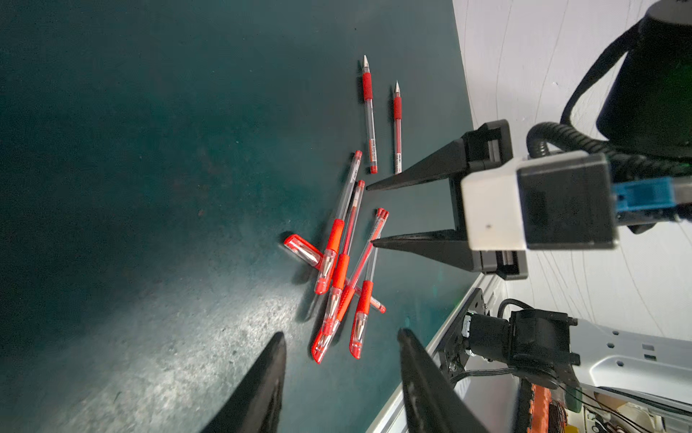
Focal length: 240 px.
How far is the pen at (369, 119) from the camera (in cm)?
27.5
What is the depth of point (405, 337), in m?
0.091
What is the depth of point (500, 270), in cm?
16.5
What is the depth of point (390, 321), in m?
0.294
